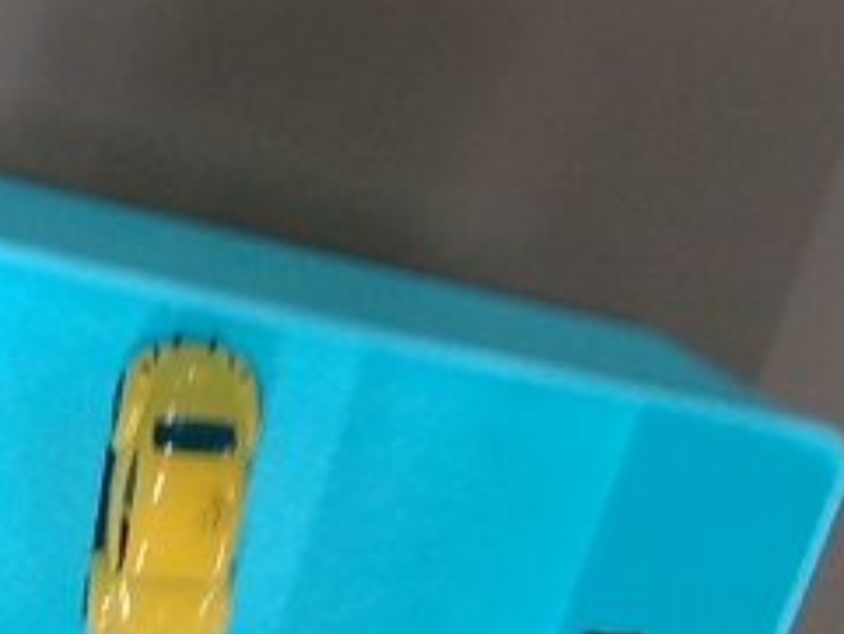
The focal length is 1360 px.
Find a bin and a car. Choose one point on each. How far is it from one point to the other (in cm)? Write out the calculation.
Bin: pixel (716, 523), depth ≈ 41.8 cm
Car: pixel (173, 495), depth ≈ 40.6 cm
Difference across the image ≈ 16.7 cm
Depth difference = 41.8 - 40.6 = 1.2 cm
Straight-line distance = √(difference across the image² + depth difference²) = √(16.7² + 1.2²) = 16.7 cm
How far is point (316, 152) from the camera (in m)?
0.431
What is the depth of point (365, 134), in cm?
43.3
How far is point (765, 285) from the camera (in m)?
0.472
